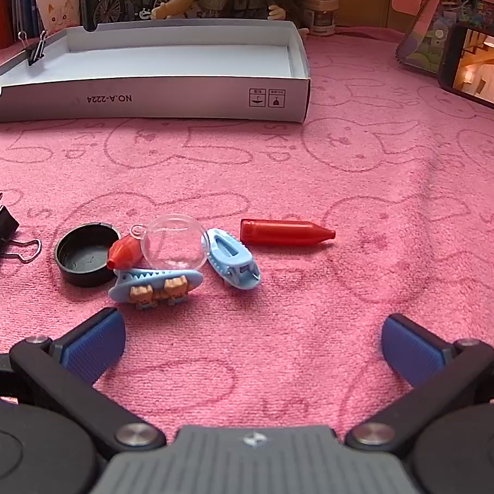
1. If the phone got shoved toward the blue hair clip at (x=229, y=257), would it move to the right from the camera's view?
no
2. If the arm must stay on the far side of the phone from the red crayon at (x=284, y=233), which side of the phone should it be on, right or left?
right
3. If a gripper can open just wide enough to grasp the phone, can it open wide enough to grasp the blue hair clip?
yes
